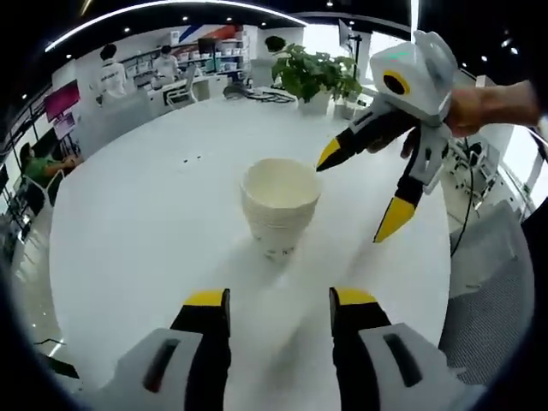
With the point at <262, 334> as zero, what's the depth of the point at <342, 282>, in mm? Roughly is fine.
48 millimeters
How far from the camera would you say the point at <277, 211> is, in mm? Roughly is fine.
141 millimeters
the point at <324, 330> or the point at <347, 168> nearer to camera
the point at <324, 330>
Work out how far the point at <315, 235> is from the camera's viewpoint. Use mm. Roughly is fine.
263 millimeters
If I'm looking through this camera, how far away is the point at <370, 257>, in mm? Roughly is fine.
237 millimeters
